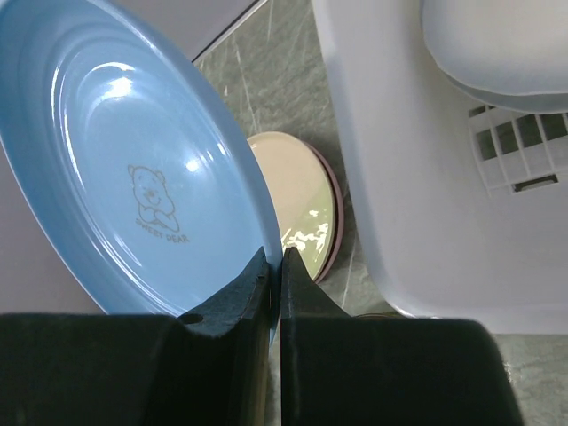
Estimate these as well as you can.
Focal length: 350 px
### Based on this photo, what's the distance between point (31, 247) and point (180, 41)?
a: 113 cm
b: 221 cm
c: 57 cm
c

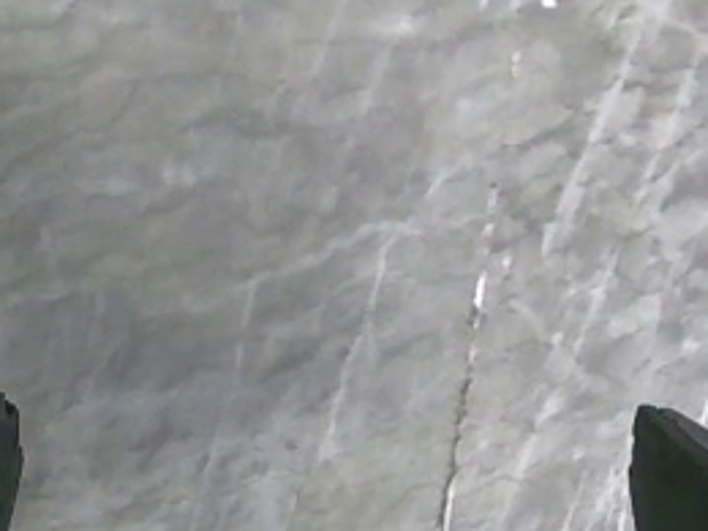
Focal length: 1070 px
### Based on this photo, what's the distance between point (80, 322) and point (426, 499)?
a: 5 cm
b: 3 cm
c: 10 cm
d: 20 cm
c

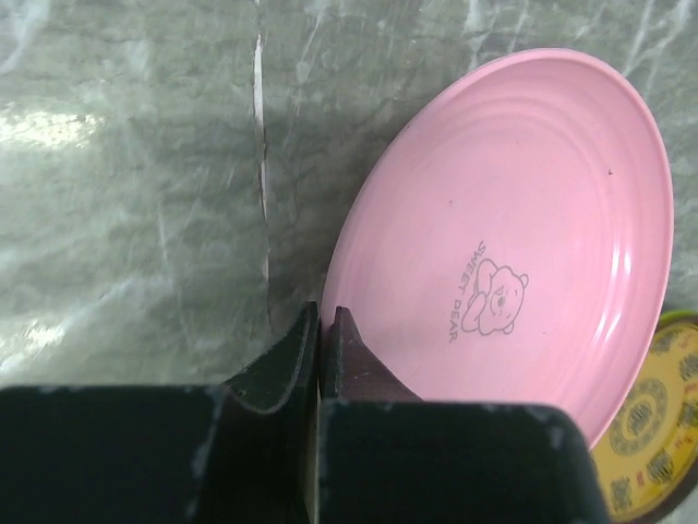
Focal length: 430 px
### Based on this photo, what's the distance between point (131, 126) and point (478, 247)?
a: 9 cm
b: 4 cm
c: 6 cm
d: 14 cm
d

